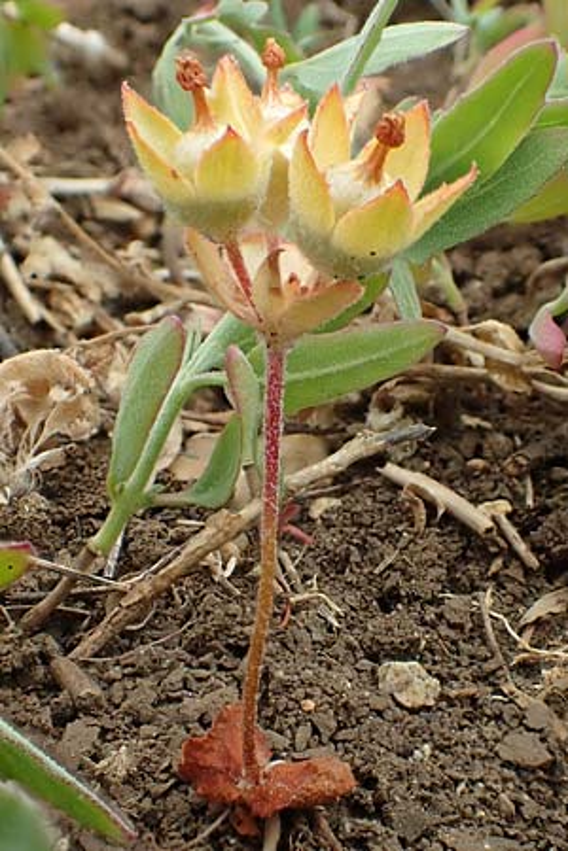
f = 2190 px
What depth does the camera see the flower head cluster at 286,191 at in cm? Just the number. 17.8
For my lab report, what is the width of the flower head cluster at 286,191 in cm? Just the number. 2.5
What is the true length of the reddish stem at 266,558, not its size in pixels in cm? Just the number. 3.6
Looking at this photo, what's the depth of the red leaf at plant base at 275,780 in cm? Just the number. 18.9
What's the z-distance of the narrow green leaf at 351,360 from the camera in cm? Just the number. 20.4
